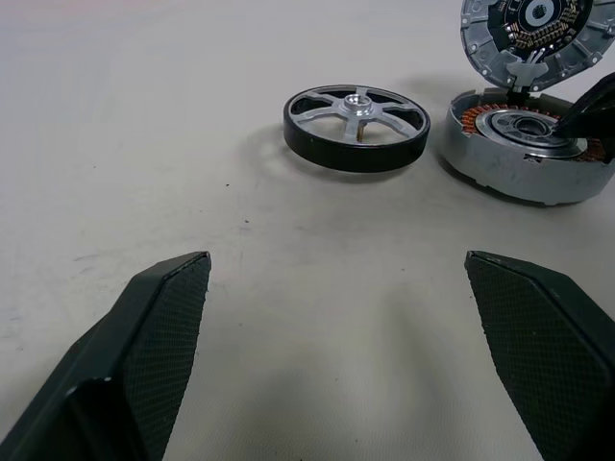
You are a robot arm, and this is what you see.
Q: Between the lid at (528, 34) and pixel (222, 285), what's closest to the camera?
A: pixel (222, 285)
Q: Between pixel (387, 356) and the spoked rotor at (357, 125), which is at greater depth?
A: spoked rotor at (357, 125)
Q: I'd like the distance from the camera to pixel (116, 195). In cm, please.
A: 17.1
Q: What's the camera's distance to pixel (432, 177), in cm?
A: 20.2
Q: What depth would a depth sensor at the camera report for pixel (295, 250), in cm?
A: 15.5
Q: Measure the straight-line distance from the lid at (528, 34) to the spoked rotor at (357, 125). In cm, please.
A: 10.9
